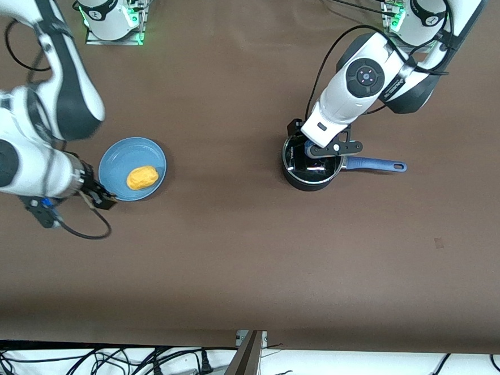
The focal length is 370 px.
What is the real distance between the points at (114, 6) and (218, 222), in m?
0.757
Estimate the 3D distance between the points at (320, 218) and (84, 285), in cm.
67.9
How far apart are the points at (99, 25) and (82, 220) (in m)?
0.629
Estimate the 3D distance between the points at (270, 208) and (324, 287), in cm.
26.2
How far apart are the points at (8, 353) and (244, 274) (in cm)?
64.6
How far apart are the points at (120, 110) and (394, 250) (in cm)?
93.5
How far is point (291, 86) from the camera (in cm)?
120.6
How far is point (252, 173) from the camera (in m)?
1.108
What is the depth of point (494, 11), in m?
1.302
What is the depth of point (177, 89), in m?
1.199
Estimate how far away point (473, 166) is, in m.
1.116
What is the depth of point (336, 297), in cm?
99.5
